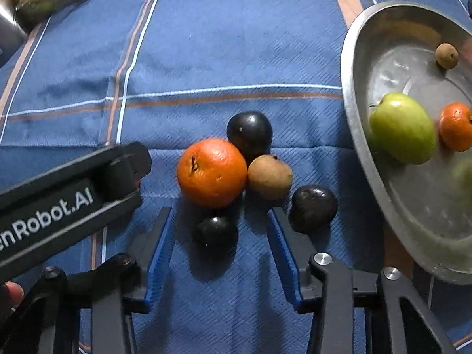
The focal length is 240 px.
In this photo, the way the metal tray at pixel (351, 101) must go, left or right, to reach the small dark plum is left.
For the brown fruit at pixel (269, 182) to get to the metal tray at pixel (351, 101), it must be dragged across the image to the right.
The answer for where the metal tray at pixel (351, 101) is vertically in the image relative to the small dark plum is up.
